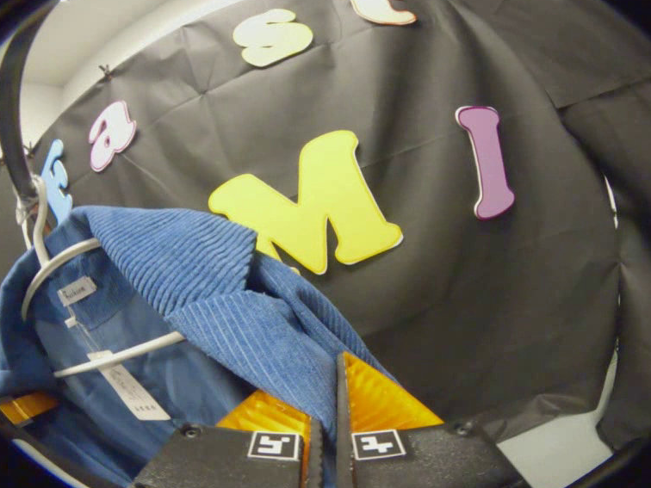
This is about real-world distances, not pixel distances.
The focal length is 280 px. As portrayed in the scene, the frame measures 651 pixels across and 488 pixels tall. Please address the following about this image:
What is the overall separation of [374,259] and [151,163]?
0.614m

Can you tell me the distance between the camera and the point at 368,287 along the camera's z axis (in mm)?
587

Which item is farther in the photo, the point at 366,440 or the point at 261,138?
the point at 261,138

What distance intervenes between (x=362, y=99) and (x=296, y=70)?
0.189 m

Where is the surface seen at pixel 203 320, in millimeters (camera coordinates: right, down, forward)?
(-55, 39, 111)

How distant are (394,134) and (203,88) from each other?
1.669ft

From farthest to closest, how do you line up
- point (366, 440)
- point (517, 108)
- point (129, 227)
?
point (517, 108)
point (129, 227)
point (366, 440)

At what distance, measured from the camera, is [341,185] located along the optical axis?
554 millimetres

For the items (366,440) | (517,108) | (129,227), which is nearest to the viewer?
(366,440)

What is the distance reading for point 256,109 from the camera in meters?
0.557

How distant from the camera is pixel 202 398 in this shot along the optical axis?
16.6cm

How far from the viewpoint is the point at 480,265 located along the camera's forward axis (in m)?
0.588

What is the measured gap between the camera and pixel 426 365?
25.95 inches

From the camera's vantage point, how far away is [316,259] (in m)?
0.576

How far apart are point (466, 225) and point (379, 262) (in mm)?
225

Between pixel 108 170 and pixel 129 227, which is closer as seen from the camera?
pixel 129 227

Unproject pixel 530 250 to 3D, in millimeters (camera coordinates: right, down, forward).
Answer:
(537, 15, 572)

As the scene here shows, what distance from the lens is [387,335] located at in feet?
2.053

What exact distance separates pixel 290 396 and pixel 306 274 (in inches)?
19.67

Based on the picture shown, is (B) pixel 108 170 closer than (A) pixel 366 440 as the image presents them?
No

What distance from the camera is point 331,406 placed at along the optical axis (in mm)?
87

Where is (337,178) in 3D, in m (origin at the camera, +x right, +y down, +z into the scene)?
(0.024, -0.154, 0.553)

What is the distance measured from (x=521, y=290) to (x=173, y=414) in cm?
79.3
